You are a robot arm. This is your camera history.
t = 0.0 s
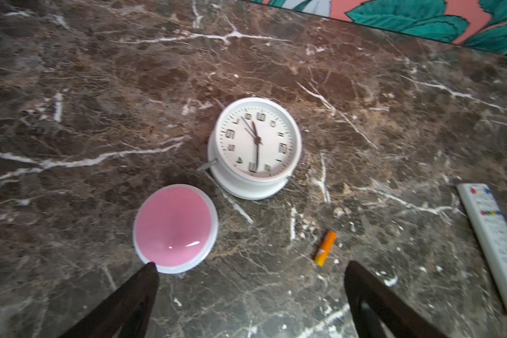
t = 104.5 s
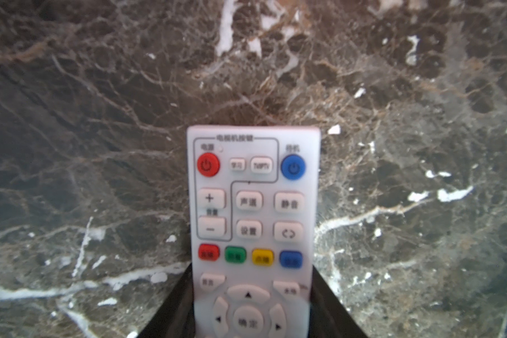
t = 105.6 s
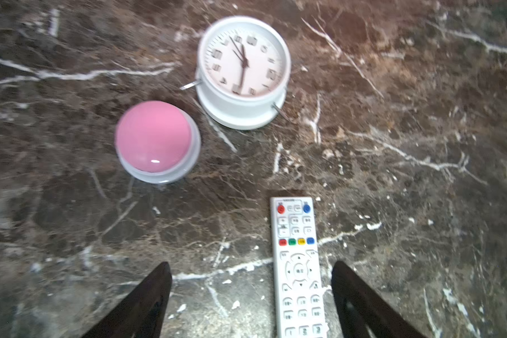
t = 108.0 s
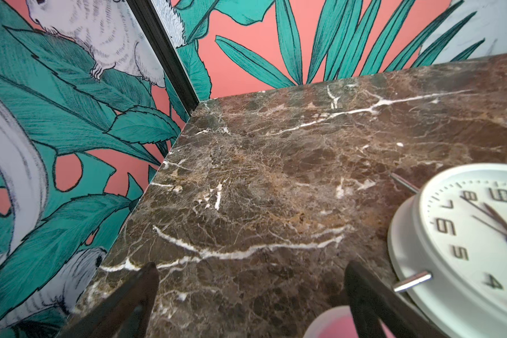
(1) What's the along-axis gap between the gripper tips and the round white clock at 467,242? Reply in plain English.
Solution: That'd be 2.3 cm.
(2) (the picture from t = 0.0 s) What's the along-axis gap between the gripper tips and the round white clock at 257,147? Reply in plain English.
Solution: 14.1 cm forward.
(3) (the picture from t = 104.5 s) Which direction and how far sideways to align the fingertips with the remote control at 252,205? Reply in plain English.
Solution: It's 0.2 cm right.
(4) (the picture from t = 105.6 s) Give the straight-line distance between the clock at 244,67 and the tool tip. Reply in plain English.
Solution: 19.2 cm, roughly.
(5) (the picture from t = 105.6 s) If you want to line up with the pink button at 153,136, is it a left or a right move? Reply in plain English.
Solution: From what I can see, left.
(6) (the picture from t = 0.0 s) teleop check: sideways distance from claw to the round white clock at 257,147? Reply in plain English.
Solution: About 1.1 cm right.
